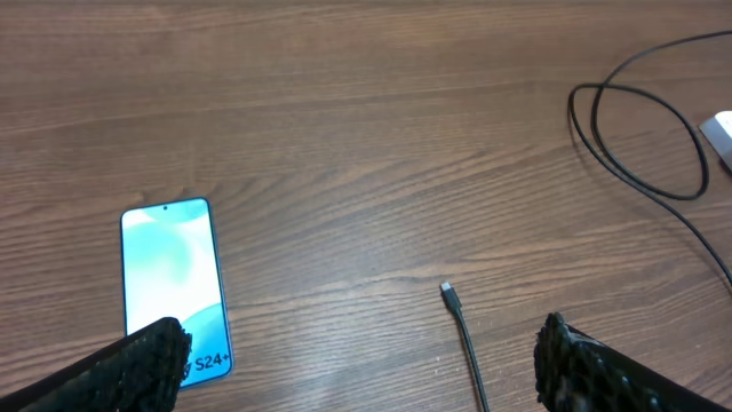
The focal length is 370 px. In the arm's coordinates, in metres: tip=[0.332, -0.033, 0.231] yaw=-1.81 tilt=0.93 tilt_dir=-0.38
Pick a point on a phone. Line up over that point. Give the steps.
Phone: at (172, 272)
Spot straight below the gripper: (310, 374)
Error right in the picture ≈ -0.121 m
Error up in the picture ≈ 0.075 m
Picture right, in the arm's axes = (cos(yaw), sin(yaw)) = (cos(-1.81), sin(-1.81)) = (-0.237, -0.972)
Picture up, in the arm's axes = (-sin(yaw), cos(yaw)) = (0.972, -0.237)
Move = error right × picture right + error up × picture up = -0.121 × (-0.237, -0.972) + 0.075 × (0.972, -0.237) = (0.102, 0.100) m
Target = tip + move = (0.332, -0.033) + (0.102, 0.100) = (0.434, 0.067) m
Distance to move = √(0.102² + 0.100²) = 0.143 m
Lined up already (within 0.02 m)? 0.143 ≥ 0.02, so no
